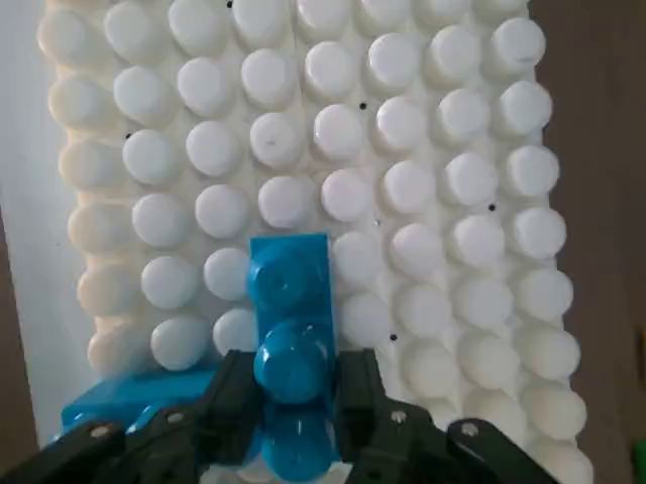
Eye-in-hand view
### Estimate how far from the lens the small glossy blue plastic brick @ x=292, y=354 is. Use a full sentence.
The small glossy blue plastic brick @ x=292, y=354 sits 4.7 inches from the camera.

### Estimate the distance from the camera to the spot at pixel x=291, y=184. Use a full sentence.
Looking through the camera, the spot at pixel x=291, y=184 is about 7.6 inches away.

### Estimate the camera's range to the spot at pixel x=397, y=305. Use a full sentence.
The scene depth at the spot at pixel x=397, y=305 is 7.9 inches.

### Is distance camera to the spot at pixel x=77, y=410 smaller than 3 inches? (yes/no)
No

